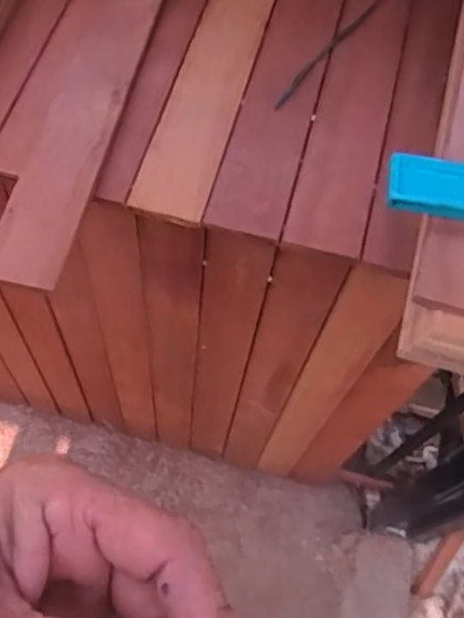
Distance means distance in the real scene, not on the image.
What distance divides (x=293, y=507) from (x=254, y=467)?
11.2cm

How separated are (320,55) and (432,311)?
325 mm

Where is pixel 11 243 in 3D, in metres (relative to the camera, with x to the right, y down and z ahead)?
(-0.175, -0.051, 0.494)

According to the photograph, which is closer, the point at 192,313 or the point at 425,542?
the point at 192,313

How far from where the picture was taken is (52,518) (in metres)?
0.163

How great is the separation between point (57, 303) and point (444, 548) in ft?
2.633

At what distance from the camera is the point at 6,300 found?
810mm

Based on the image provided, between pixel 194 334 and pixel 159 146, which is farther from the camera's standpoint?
pixel 194 334

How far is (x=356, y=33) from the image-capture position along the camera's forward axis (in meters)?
0.645

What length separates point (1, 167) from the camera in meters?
0.548

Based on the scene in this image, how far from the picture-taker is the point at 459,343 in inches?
16.25

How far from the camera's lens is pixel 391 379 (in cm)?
74.5

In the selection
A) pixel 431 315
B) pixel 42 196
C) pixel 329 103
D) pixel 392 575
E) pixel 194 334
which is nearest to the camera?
pixel 431 315

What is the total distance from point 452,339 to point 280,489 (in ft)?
3.035

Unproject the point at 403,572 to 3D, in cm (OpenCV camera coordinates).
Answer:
(30.9, 48.3, 117.3)

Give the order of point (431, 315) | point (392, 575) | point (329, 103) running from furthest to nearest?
point (392, 575)
point (329, 103)
point (431, 315)

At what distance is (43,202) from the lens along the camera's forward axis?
20.44 inches

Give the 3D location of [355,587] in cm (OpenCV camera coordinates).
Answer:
(22.5, 51.5, 117.5)

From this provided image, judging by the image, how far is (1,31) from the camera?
0.609m

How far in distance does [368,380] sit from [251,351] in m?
0.143

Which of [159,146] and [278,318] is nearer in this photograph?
[159,146]

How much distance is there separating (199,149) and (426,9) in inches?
11.18

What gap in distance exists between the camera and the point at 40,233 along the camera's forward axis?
49.9 cm
